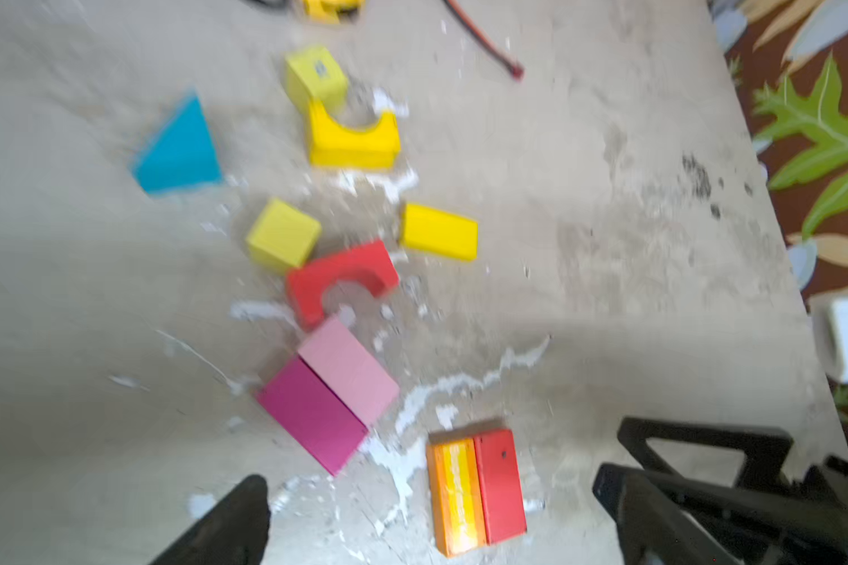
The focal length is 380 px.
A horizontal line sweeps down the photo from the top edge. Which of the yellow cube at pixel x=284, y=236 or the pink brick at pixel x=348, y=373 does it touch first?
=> The yellow cube.
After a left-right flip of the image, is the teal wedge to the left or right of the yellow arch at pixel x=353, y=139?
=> Right.
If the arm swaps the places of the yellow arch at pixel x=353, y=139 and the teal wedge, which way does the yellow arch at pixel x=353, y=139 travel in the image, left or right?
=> Left.
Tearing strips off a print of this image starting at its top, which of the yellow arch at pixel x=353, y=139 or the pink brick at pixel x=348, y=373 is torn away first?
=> The yellow arch.
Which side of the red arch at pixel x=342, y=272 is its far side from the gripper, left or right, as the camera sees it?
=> Left.
